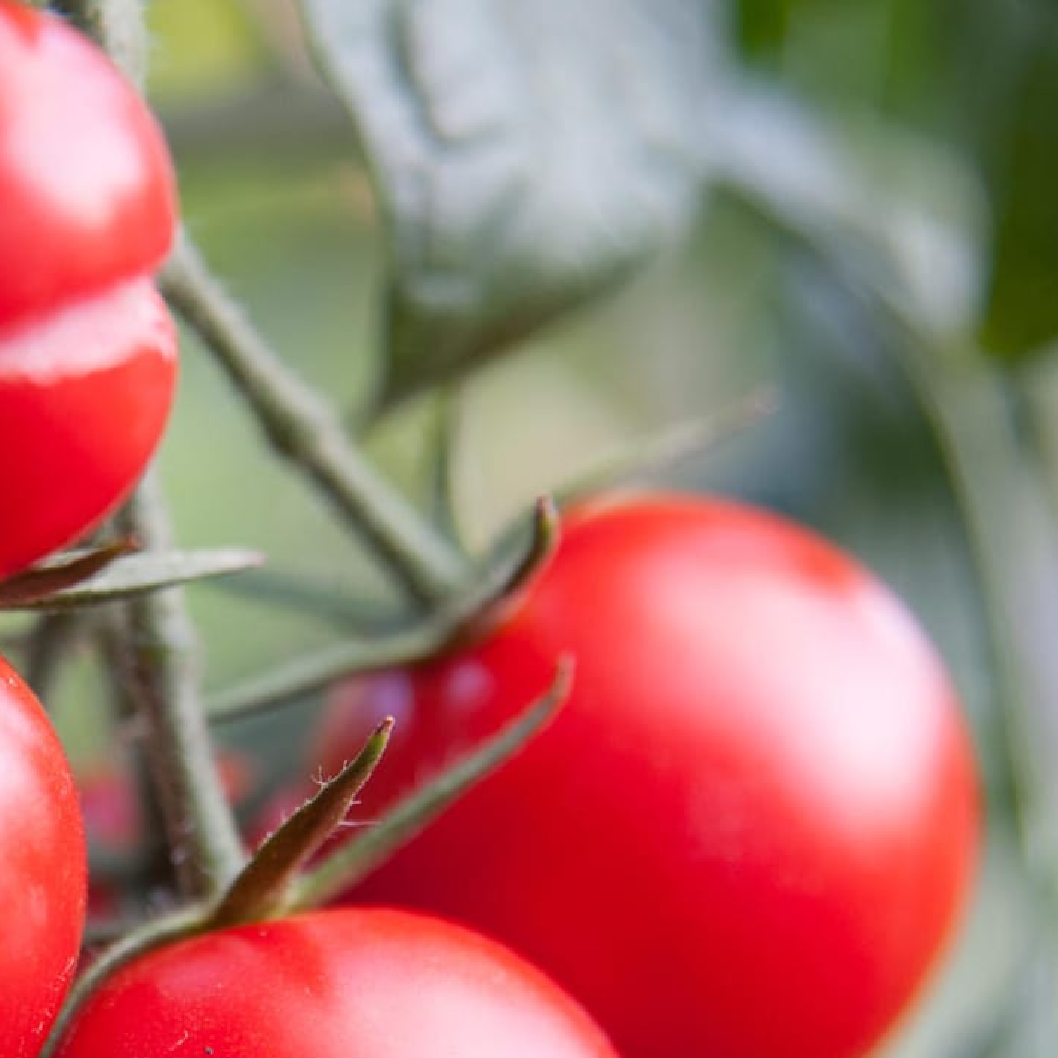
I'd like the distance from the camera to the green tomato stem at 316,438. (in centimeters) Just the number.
18

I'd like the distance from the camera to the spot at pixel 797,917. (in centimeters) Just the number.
19

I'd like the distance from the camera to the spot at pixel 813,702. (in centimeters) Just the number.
19

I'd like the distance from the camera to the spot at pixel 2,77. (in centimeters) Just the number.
14

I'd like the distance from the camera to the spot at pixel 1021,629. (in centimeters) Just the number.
25

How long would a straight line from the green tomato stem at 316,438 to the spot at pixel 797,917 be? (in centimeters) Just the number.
4

